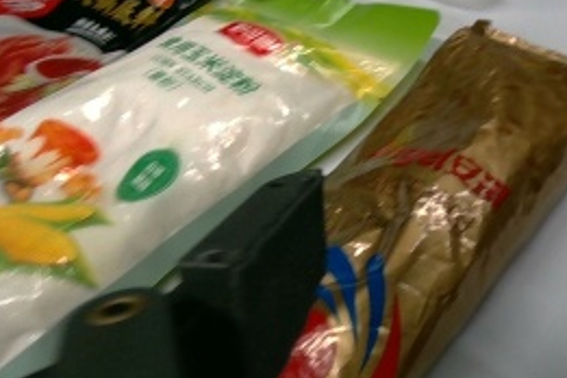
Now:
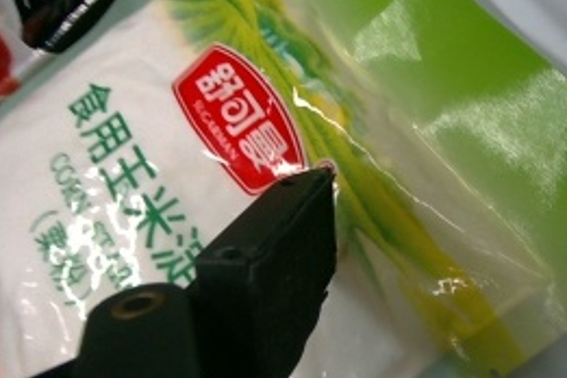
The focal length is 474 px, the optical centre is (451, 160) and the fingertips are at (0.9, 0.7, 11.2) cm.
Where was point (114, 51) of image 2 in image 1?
[182, 29]
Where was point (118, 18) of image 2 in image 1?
[182, 23]
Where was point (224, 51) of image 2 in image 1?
[241, 21]
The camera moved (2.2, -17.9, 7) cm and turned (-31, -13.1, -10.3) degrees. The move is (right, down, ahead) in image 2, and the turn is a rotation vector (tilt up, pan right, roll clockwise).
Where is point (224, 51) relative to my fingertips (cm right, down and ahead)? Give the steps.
Match in image 1: (241, 21)
Lens distortion: small
Without the rotation = (241, 21) rotated by (31, 13.1, 10.3) degrees = (368, -367)
Shift in y = -367 - 51 = -418 px
Pixels from centre = -367 - 160 = -527 px
Depth = (focal length * move down - pixels from centre * move ahead) / shift = (474 * (-17.9) - (-527) * 7) / (-418) = (-8484.6 - (-3689)) / (-418) = -4795.6 / (-418) = 11.5 cm
Right of the camera = (x - centre x) * depth / focal length = (224 - 451) * 11.5 / 474 = -5.5 cm
Down from the camera = (y - centre y) * depth / focal length = (51 - 160) * 11.5 / 474 = -2.6 cm
Offset = (right, down, depth) - fingertips = (-5.5, -2.6, 11.5) - (0.9, 0.7, 11.2) = (-6.4, -3.3, 0.3) cm
Between the fingers? no
